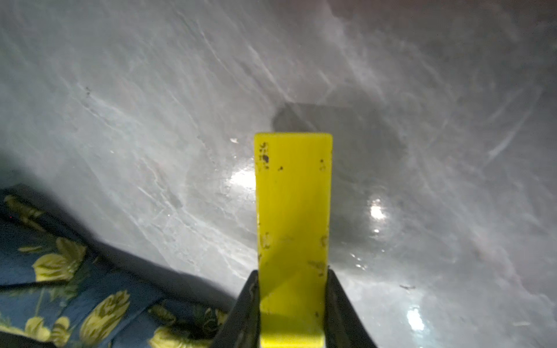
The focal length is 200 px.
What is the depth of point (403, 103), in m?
0.08
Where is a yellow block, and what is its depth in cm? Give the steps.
Pixel: (292, 156)
Opposite edges: (258, 240), (328, 240)
Size in the image = 328 - 258 = 70 px
Actual size: about 2.7 cm
Depth = focal length * actual size / size in the image = 200 * 2.7 / 70 = 7.7 cm
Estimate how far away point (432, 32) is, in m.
0.07
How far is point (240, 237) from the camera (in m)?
0.11
